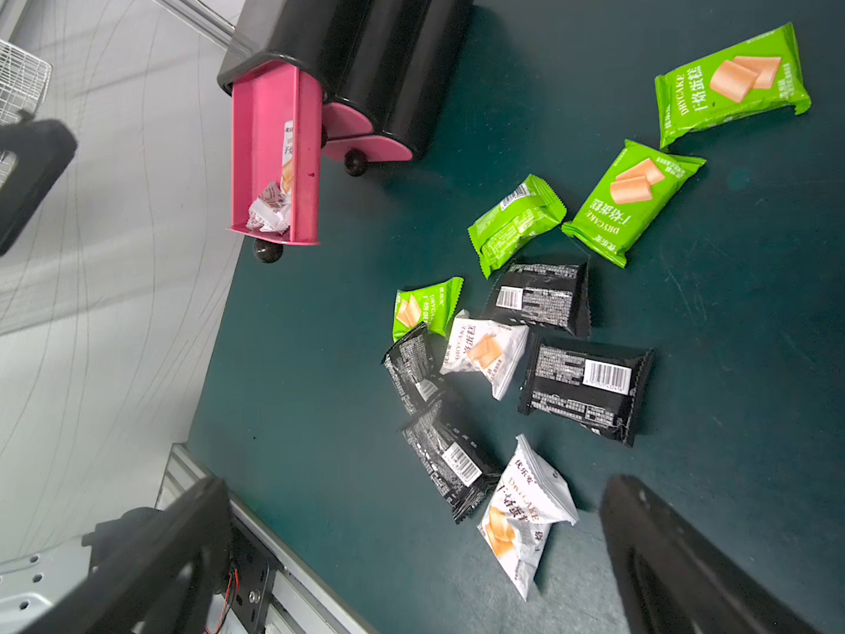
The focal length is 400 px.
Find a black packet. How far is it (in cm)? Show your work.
Pixel: (586, 379)
Edge pixels: (526, 370), (642, 398)
Apparent size = sqrt((642 - 526)**2 + (398 - 370)**2) = 119 px
Physical size ~ 7.5 cm
Depth = focal length * physical size / apparent size = 400 * 7.5 / 119 = 25.2 cm
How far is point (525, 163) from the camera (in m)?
0.36
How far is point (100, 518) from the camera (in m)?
0.71
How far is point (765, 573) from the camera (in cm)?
19.2
